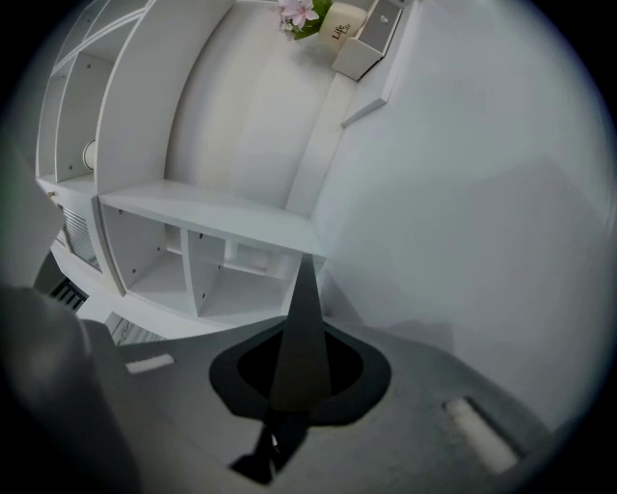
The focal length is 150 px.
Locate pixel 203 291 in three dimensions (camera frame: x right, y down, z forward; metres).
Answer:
(-0.269, 0.128, 0.327)

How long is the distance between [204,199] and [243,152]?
180 millimetres

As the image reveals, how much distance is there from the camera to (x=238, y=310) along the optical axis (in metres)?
0.37

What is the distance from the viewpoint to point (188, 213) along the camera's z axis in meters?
0.21

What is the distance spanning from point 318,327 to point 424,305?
0.261ft

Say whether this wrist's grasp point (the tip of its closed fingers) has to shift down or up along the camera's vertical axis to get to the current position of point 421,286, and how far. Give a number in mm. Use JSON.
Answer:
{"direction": "up", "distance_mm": 20}

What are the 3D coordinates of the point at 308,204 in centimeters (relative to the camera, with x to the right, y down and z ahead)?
(1.0, -11.8, 42.7)

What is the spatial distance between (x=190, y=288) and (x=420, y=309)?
37.6cm

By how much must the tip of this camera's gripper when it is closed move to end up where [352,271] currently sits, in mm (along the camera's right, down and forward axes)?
(67, -16, 74)

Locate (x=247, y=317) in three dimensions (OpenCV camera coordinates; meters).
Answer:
(-0.163, 0.208, 0.362)

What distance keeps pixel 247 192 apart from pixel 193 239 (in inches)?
9.64

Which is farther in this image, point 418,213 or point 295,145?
point 295,145

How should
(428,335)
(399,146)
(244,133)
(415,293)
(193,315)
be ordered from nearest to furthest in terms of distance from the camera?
(428,335) < (415,293) < (399,146) < (193,315) < (244,133)

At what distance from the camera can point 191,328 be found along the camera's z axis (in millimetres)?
684

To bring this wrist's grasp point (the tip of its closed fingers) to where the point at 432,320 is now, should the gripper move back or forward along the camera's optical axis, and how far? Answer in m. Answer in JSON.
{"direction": "back", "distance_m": 0.032}

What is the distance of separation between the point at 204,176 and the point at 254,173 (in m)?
0.16

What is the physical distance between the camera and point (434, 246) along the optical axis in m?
0.09

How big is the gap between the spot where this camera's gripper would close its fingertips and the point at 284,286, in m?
0.37

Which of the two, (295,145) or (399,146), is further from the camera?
(295,145)

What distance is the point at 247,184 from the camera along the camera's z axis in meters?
0.41

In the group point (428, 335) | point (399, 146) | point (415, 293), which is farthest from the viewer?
point (399, 146)

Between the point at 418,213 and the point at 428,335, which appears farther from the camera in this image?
the point at 418,213

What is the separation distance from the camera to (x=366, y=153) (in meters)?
0.21

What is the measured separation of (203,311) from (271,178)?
0.42 metres

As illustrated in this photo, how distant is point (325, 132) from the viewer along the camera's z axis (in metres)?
0.34

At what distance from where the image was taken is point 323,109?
30.6 centimetres

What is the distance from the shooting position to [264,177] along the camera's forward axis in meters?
0.40
